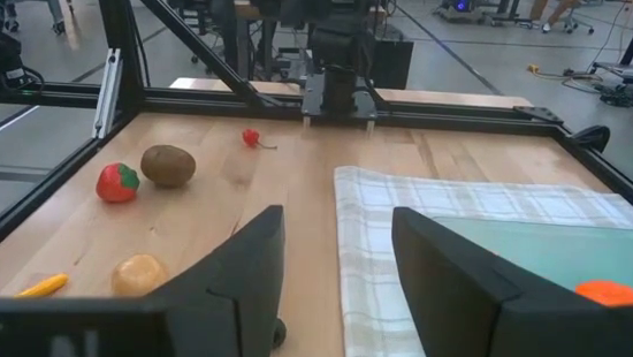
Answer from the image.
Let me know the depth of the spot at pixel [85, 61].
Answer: Roughly 2966 millimeters from the viewpoint.
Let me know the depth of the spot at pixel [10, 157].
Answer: Roughly 1911 millimeters from the viewpoint.
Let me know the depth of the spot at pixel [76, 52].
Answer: Roughly 3143 millimeters from the viewpoint.
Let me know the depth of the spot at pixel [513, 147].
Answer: Roughly 601 millimeters from the viewpoint.
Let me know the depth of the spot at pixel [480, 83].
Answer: Roughly 3292 millimeters from the viewpoint.
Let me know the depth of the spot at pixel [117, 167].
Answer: Roughly 410 millimeters from the viewpoint.
